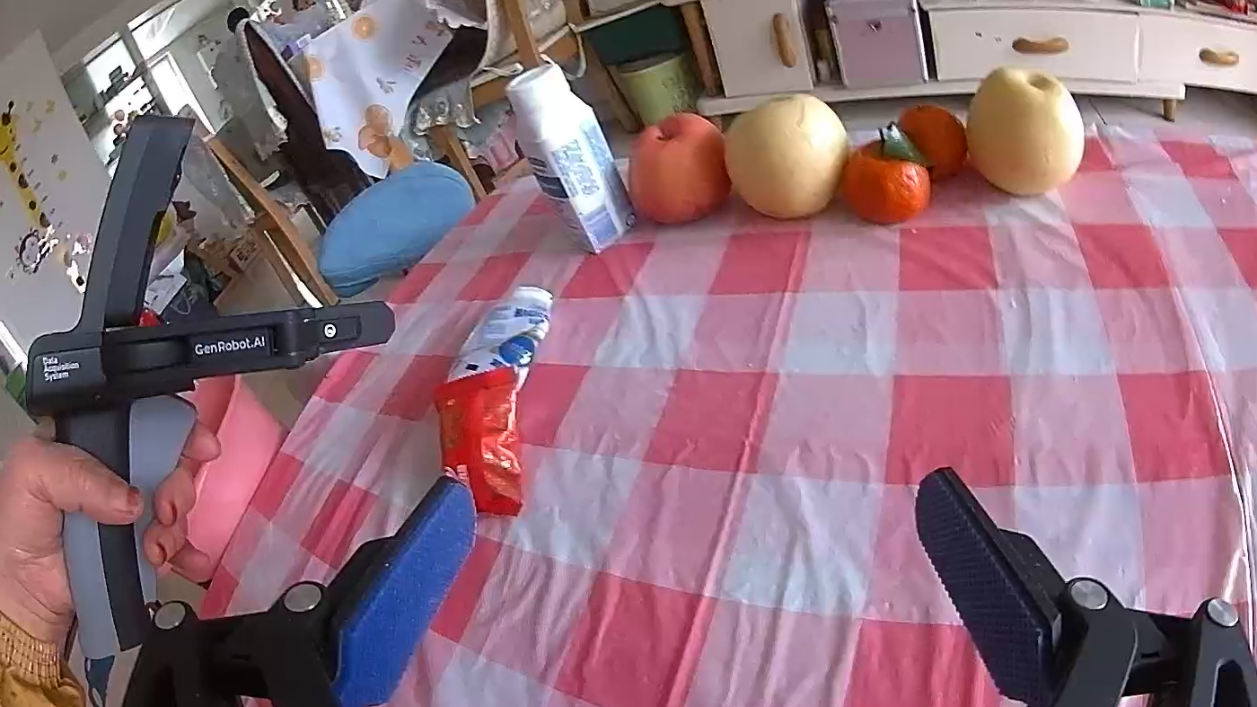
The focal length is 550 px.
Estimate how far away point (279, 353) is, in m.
0.143
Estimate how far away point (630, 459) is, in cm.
25.4
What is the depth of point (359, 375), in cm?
38.5
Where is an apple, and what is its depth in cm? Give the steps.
Pixel: (680, 181)
Edges: (669, 116), (685, 222)
Apparent size = sqrt((685 - 669)^2 + (222 - 116)^2) = 107 px
Actual size ≈ 7.5 cm
Depth = focal length * actual size / apparent size = 550 * 7.5 / 107 = 38.6 cm
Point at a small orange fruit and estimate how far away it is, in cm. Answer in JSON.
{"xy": [928, 125], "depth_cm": 30.9}
